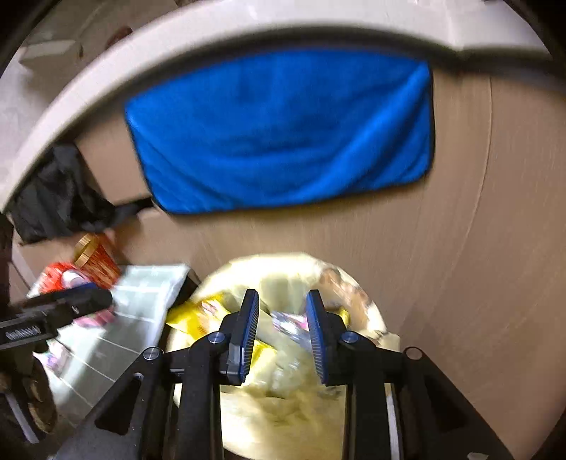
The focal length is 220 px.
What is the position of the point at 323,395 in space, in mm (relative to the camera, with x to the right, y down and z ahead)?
(35, 133, 148)

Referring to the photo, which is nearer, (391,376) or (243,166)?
(391,376)

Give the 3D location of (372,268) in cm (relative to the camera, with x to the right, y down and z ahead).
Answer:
(13.9, 4.4, 31.2)

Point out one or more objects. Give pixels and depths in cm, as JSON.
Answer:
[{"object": "yellow snack wrapper", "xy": [196, 316], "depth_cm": 22.7}, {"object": "pink wrapper", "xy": [290, 324], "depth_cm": 23.2}, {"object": "blue towel", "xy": [283, 130], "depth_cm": 20.0}]

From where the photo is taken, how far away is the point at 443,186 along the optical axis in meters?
0.222

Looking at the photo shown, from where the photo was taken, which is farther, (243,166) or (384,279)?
(384,279)

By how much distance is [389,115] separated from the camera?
18.0 centimetres

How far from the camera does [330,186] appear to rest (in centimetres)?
23.1

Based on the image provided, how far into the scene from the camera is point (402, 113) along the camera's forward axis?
17.6cm

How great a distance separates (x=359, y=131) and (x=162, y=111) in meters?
0.214

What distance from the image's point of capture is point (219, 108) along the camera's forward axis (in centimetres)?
18.7

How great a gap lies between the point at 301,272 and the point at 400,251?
0.156 meters

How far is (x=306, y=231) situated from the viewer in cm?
27.9

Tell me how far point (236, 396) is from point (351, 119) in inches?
11.36

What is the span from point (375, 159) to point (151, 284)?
343 mm

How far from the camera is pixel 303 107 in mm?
186

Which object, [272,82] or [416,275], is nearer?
[272,82]

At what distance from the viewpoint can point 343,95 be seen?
0.576 ft
